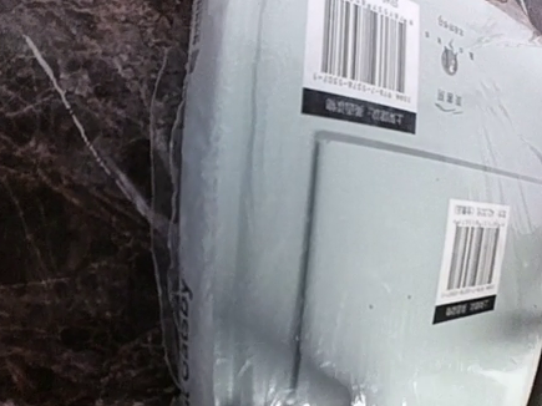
Operator: Check whether the spot at (327, 67) lies at a greater depth than the spot at (475, 204). Return a boolean.
Robot: False
Operator: Work out how far the spot at (351, 380) is from the camera's viewpoint.
Robot: 0.094 metres
Operator: What is the distance between the spot at (327, 67) and the spot at (65, 364), measured point to point?
Robot: 0.081 metres
Operator: need distance the spot at (475, 204) to the spot at (297, 379)
Robot: 0.073 metres
Operator: what is distance of the spot at (65, 364) to the camera
Robot: 0.077 metres
Operator: From where this photo was taken, how far away is the spot at (173, 401)?
Robot: 0.092 metres
Operator: Quick one: depth of the spot at (297, 379)?
Robot: 0.085 metres
